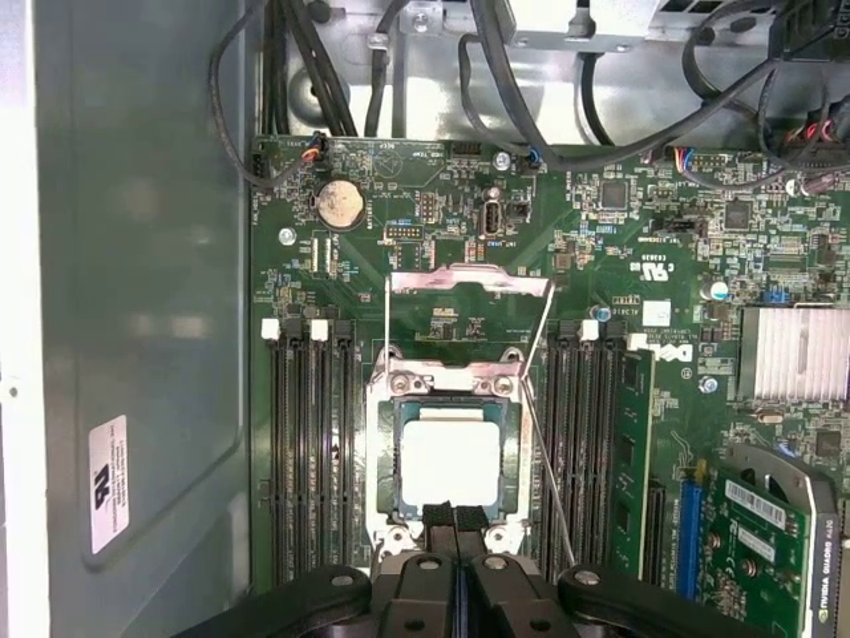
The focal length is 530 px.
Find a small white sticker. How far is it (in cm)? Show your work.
Pixel: (108, 439)
Edges: (108, 422), (108, 541)
Size in the image = 541 - 422 = 119 px
Real size: about 3.0 cm
Depth = focal length * real size / size in the image = 530 * 3.0 / 119 = 13.4 cm
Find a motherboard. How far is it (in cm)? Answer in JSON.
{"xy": [449, 289], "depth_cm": 23.9}
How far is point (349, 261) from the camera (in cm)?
23.7
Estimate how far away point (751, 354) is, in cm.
23.8
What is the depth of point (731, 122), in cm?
25.1
